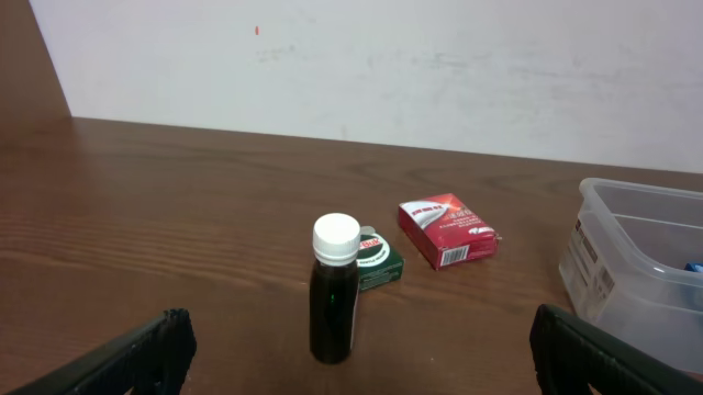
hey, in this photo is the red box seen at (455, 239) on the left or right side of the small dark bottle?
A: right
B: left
A
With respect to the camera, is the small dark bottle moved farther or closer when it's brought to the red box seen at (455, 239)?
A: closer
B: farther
B
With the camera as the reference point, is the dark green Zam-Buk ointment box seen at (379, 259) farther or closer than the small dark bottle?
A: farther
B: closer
A
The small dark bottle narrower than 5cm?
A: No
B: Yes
B
